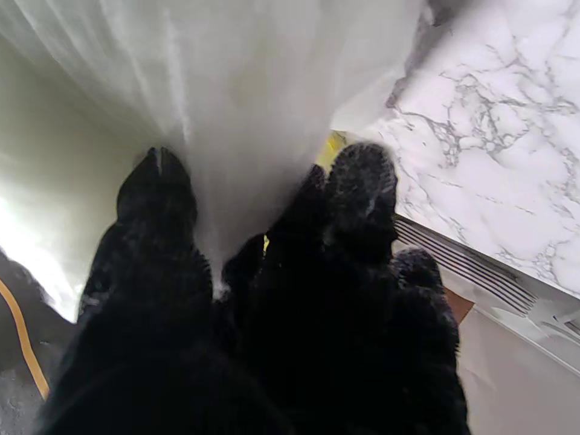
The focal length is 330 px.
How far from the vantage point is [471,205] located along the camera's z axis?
394 millimetres

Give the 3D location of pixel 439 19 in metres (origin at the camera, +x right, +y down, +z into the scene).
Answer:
(0.098, -0.131, 0.233)

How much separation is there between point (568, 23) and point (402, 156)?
0.209m

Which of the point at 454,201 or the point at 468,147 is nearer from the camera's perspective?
the point at 468,147

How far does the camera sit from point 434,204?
1.455 feet

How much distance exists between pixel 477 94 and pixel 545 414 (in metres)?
0.408

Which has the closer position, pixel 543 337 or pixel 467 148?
pixel 467 148

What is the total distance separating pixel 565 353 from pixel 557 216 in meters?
0.233

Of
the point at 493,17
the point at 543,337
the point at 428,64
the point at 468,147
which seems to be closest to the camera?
the point at 493,17

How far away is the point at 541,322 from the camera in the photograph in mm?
455

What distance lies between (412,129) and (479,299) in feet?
0.932

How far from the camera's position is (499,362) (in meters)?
0.454

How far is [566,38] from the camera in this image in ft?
0.652

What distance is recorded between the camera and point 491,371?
451 mm

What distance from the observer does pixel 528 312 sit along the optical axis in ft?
1.516

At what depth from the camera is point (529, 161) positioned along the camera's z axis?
0.290m

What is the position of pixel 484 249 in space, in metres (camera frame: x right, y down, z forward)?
(0.255, 0.042, 0.457)

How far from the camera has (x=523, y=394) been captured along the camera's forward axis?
0.434 meters

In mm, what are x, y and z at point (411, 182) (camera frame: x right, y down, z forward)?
(152, -43, 436)

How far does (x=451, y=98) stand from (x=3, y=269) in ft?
3.313

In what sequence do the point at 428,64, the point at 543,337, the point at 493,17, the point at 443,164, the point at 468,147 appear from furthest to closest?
the point at 543,337 → the point at 443,164 → the point at 468,147 → the point at 428,64 → the point at 493,17

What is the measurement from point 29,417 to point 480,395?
76.5 centimetres
